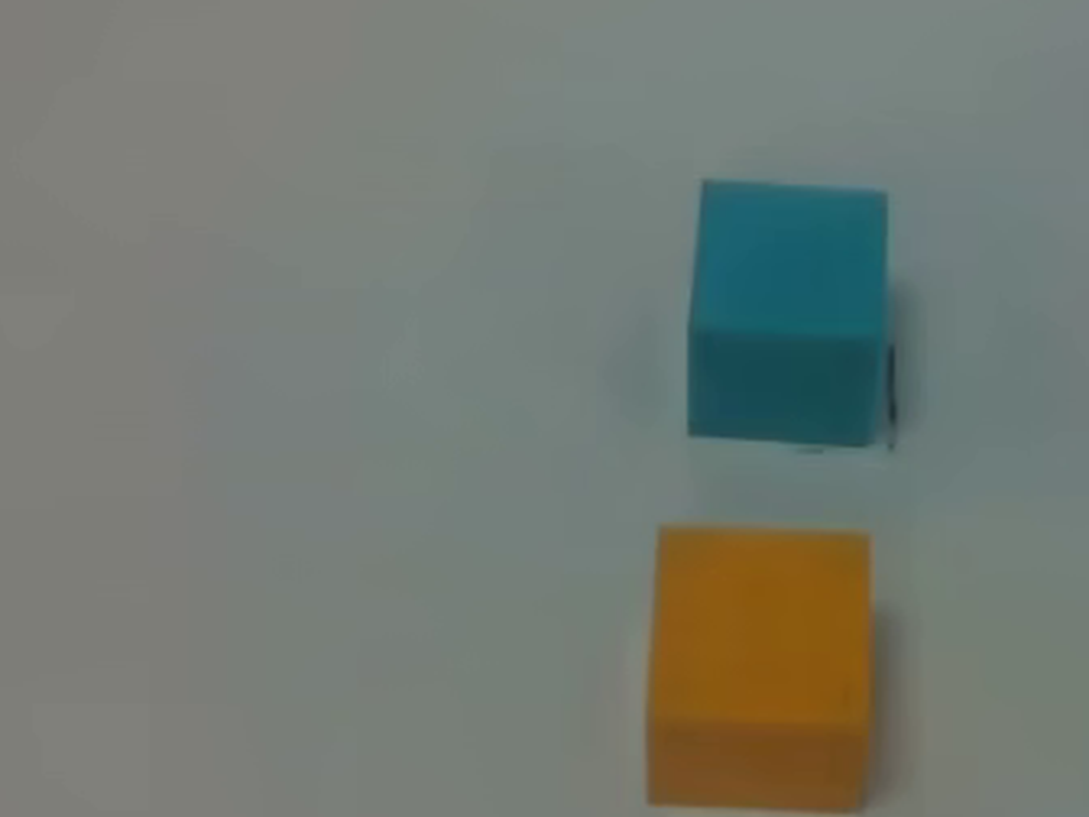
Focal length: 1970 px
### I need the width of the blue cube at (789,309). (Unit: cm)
Something like 4.1 cm.

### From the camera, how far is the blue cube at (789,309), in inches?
About 15.9 in from the camera.

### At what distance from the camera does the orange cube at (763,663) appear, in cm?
The camera is 35.7 cm from the orange cube at (763,663).

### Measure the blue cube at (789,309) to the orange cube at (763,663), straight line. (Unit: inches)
The distance is about 3.3 in.

